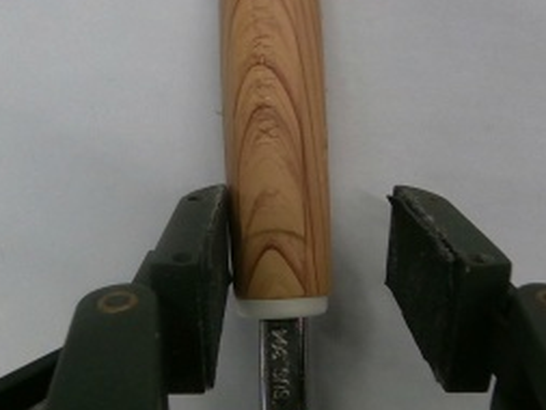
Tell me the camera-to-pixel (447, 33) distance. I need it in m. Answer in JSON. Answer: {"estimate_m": 0.116}
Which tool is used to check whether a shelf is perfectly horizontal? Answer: A spirit level
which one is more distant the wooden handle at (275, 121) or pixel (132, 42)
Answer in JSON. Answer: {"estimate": "pixel (132, 42)"}
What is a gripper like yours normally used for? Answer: Grasping and holding objects
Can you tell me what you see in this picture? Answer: A wood-grained handle with a pale end band and a stamped metal shank lies on a plain whitish surface between the dark jaws of my gripper.
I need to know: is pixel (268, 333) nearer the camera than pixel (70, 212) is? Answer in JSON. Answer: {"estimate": true}
